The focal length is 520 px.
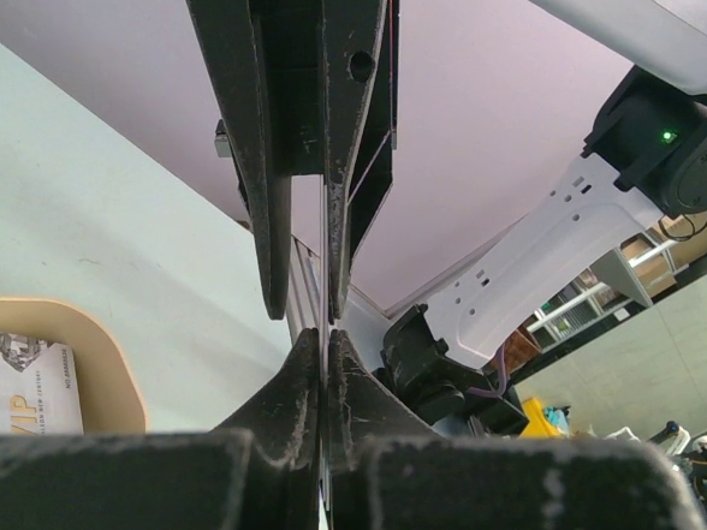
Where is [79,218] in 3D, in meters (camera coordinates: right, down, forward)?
(-0.209, -0.036, 0.384)

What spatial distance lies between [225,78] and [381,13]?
0.174 ft

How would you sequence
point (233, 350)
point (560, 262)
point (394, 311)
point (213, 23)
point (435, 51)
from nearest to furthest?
point (213, 23), point (560, 262), point (233, 350), point (435, 51), point (394, 311)

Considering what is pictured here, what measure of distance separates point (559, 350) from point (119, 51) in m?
3.87

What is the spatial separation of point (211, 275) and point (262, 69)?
0.35m

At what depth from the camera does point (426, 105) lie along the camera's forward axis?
664 mm

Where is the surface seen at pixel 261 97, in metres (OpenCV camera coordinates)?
(-0.030, -0.054, 0.168)

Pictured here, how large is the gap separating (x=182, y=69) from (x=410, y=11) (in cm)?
26.2

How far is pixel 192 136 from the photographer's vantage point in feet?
2.01

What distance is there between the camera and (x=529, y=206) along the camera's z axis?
2.643ft

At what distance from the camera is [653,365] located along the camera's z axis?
151.10 inches

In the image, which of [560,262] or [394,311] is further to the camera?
[394,311]

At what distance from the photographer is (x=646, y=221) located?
1.243ft

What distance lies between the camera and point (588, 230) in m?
0.39

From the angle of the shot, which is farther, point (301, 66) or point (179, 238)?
point (179, 238)

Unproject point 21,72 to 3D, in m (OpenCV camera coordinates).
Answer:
(-0.288, -0.167, 0.434)

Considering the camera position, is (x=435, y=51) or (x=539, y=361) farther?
(x=539, y=361)

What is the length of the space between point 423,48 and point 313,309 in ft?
1.10

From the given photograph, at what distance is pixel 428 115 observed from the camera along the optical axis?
0.68 meters

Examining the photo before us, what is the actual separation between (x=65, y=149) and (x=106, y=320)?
17.0cm

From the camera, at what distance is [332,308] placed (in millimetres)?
167

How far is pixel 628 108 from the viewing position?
1.266 ft

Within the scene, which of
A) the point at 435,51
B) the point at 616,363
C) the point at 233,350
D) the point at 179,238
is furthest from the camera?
the point at 616,363
